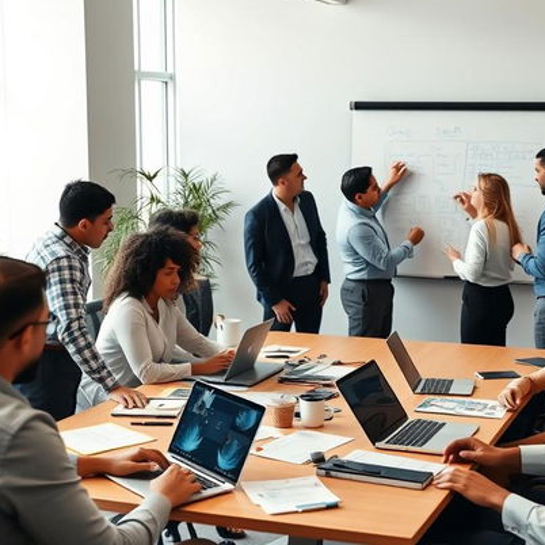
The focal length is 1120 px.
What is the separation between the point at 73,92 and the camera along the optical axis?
6.86 meters

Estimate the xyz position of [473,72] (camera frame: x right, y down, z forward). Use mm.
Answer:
(1329, -1320, 7377)

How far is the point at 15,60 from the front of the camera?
23.1ft

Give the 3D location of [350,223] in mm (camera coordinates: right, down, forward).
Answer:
(465, -295, 6665)

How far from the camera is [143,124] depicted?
9225 millimetres

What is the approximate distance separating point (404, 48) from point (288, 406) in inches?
176

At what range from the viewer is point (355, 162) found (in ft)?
25.1

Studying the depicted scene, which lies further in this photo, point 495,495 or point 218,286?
point 218,286

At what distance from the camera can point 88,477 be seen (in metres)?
3.04

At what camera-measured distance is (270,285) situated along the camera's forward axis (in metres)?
6.60

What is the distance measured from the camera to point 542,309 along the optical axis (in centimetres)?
593

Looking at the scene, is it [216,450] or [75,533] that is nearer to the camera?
[75,533]

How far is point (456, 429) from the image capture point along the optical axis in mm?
3558

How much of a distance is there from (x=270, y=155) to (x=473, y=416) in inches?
175

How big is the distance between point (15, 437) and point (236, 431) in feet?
3.09

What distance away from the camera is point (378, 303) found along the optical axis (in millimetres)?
6765

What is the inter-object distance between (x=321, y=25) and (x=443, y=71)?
915 mm

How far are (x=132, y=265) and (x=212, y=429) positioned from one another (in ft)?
4.48

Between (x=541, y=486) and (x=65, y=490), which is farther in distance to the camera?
(x=541, y=486)

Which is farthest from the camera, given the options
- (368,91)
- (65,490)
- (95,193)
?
(368,91)

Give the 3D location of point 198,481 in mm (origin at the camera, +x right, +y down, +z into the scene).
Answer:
(-196, 556, 2971)

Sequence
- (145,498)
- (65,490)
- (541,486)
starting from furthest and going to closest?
(541,486), (145,498), (65,490)

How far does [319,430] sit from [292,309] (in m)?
3.03
